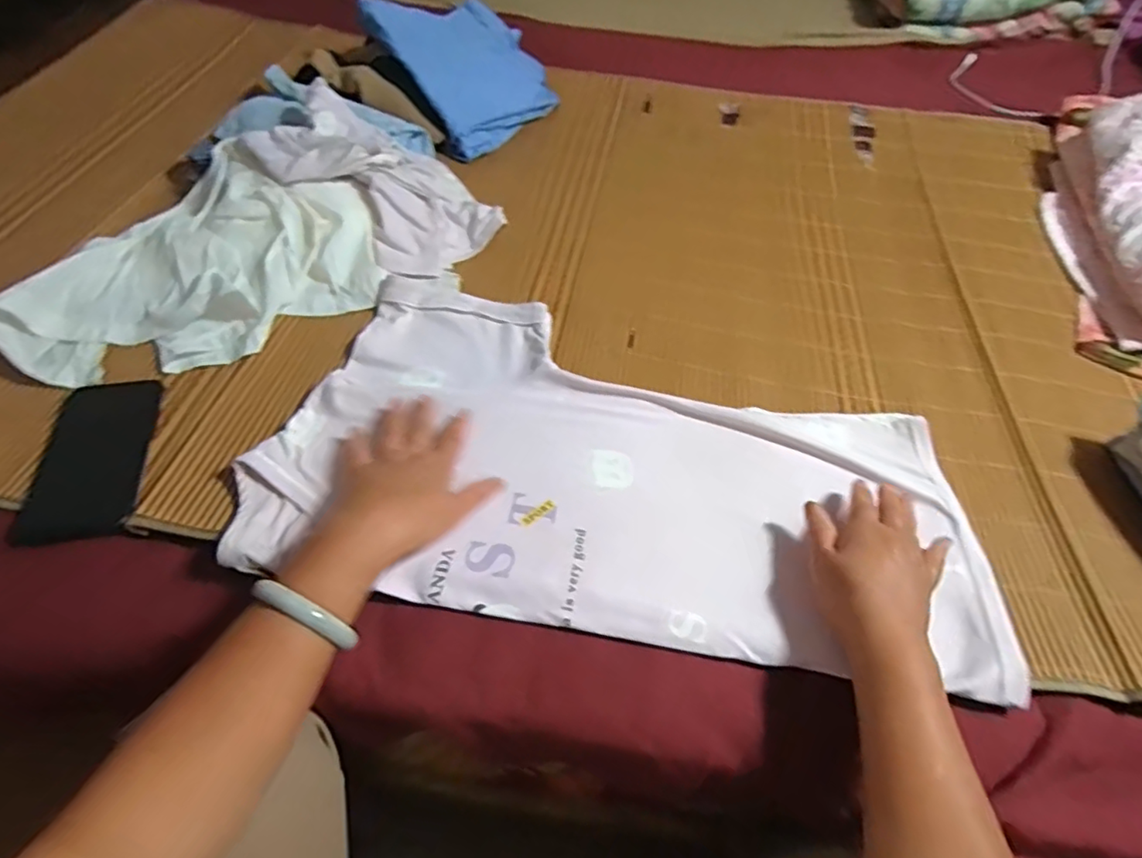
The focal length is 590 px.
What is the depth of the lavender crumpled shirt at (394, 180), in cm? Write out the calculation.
Endpoints: (304, 100), (489, 242)
Real span ≈ 29.1 cm
Span in the image = √((489 - 304)² + (242 - 100)²) = 233 px
Depth = focal length · real span / span in the image = 590 · 29.1 / 233 = 73.7 cm
